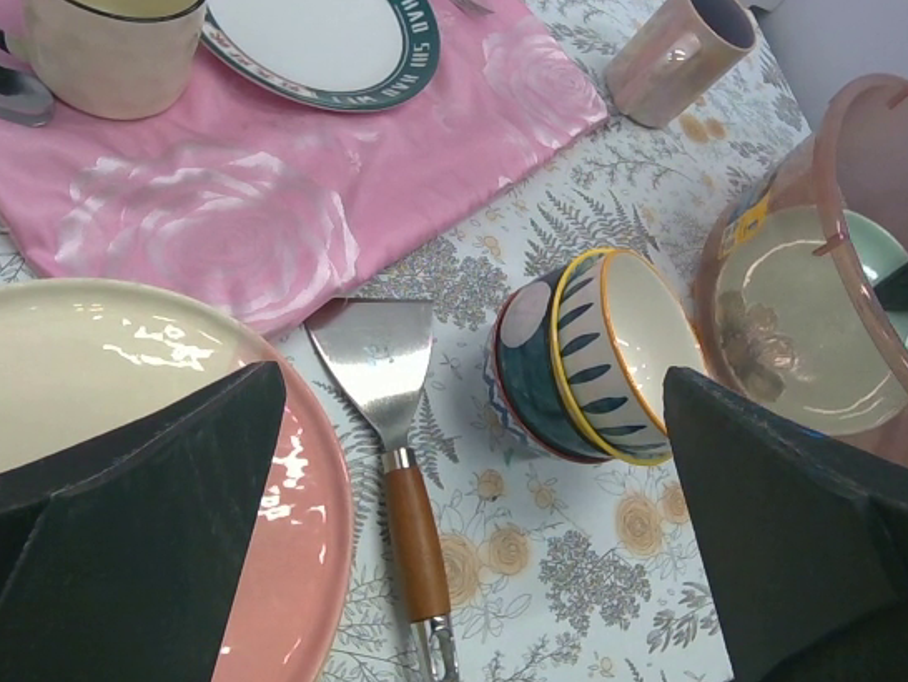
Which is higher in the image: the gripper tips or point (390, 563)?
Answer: the gripper tips
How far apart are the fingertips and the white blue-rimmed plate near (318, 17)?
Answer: around 16.4 inches
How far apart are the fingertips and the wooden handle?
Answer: around 8.6 inches
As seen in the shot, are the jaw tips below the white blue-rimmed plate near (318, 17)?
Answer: yes
